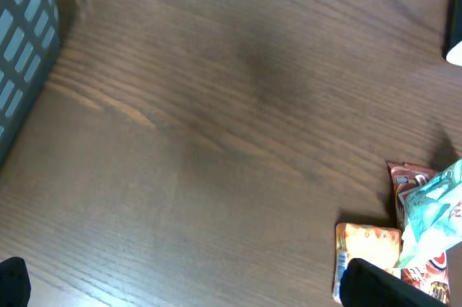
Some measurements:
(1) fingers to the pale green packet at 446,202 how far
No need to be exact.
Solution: ~305 mm
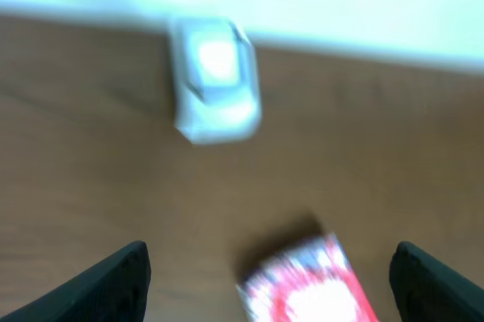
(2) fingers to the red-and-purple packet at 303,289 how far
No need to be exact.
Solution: ~268 mm
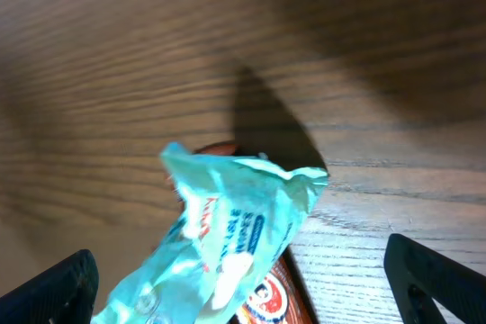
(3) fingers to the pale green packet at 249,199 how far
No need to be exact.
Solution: ~38 mm
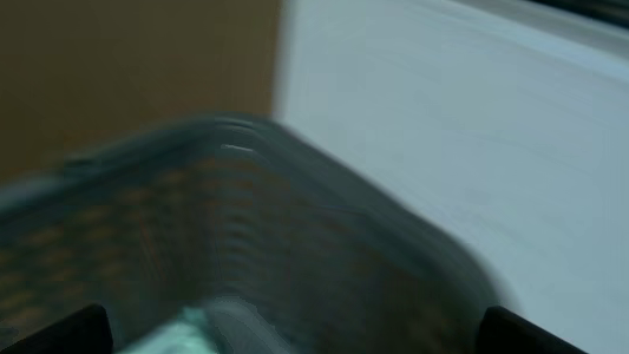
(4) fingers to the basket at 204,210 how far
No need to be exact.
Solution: ~295 mm
